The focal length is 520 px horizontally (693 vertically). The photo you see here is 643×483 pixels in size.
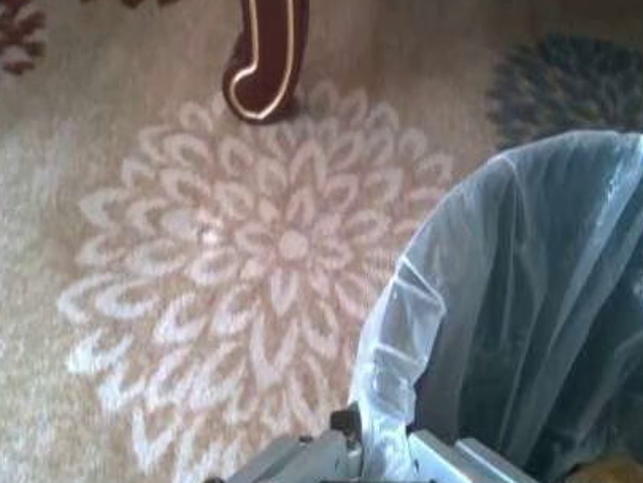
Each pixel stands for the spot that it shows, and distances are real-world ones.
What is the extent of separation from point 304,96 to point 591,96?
0.43m

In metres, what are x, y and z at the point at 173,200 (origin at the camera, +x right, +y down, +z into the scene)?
(-0.170, -0.035, 0.602)

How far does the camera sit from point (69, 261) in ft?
1.80

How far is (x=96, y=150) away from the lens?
0.64 meters

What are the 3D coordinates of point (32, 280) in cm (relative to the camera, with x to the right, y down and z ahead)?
(-29.3, 3.0, 53.2)

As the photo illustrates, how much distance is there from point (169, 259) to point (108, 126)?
0.19 m

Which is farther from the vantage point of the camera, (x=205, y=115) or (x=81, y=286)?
(x=205, y=115)

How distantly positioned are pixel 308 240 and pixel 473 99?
315mm

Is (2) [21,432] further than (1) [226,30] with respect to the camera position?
No

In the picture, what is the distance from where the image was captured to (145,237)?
0.57 metres

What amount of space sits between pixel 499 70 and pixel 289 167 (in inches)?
14.09

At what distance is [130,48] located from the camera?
2.463ft

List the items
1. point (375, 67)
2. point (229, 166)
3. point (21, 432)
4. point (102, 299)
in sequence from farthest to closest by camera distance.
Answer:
1. point (375, 67)
2. point (229, 166)
3. point (102, 299)
4. point (21, 432)

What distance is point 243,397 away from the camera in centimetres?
48.4

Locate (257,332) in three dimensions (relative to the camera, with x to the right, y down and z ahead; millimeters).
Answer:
(-64, 69, 522)

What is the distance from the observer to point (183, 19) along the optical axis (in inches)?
31.31

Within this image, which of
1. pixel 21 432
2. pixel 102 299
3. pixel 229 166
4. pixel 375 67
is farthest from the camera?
pixel 375 67

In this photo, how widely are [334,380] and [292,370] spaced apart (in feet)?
0.13

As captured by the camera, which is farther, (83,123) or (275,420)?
(83,123)

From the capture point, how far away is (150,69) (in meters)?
0.73

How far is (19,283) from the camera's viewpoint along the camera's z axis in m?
0.53

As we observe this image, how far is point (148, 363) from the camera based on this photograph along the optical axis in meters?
0.50

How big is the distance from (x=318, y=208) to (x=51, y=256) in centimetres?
28.9
